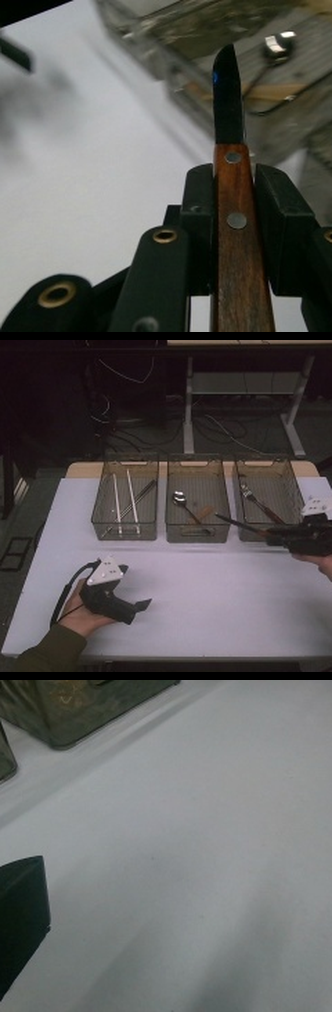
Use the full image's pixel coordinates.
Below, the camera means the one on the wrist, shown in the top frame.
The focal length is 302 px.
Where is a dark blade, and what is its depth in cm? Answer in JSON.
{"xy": [227, 97], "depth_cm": 13.4}
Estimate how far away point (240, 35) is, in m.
0.369
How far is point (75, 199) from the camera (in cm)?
26.5
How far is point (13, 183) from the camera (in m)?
0.285
